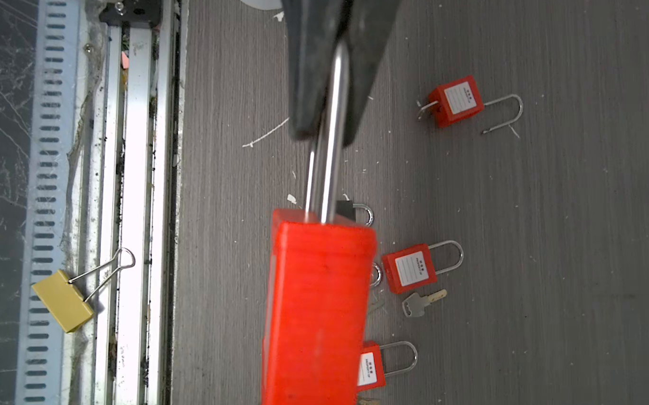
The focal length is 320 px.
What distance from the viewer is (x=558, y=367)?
368mm

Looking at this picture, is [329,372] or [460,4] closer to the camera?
[329,372]

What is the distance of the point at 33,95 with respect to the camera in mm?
303

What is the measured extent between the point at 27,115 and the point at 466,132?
0.463 m

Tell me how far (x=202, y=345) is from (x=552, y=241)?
0.405 metres

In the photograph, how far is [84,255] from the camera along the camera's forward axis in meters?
0.289

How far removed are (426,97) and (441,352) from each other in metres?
0.266

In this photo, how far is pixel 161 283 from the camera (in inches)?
11.87

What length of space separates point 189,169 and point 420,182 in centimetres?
25.0

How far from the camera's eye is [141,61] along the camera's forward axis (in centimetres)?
33.2

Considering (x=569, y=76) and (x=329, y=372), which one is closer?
(x=329, y=372)

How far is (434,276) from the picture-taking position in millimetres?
335

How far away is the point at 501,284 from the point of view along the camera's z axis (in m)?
0.370

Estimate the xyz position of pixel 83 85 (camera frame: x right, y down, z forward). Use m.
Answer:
(-0.243, -0.110, 0.313)

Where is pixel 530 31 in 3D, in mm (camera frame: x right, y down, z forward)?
(244, -190, 426)

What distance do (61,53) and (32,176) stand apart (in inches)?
4.74

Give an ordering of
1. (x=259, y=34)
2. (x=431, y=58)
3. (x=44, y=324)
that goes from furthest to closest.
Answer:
(x=431, y=58) > (x=259, y=34) > (x=44, y=324)

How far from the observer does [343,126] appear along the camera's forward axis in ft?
0.231

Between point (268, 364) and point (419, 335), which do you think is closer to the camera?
point (268, 364)

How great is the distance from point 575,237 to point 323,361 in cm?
44.2

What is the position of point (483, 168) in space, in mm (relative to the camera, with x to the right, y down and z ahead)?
(179, -34, 387)

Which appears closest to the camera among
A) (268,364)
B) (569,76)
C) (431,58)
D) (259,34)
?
(268,364)

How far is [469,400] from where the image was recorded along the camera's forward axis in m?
0.343
